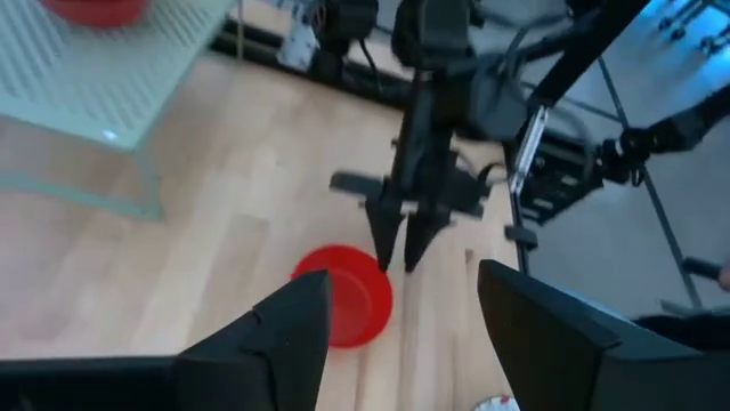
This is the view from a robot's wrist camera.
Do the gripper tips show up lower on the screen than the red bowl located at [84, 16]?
yes

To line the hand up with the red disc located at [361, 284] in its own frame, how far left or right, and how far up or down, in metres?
left: 0.020 and down: 0.188

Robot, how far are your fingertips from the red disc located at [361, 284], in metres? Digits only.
0.355

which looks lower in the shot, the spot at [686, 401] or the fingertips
the spot at [686, 401]

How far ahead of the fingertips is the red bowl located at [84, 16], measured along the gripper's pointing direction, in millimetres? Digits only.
292

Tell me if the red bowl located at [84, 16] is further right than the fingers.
no

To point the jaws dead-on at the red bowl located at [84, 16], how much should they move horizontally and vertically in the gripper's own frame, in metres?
left: 0.281 and up: 0.109

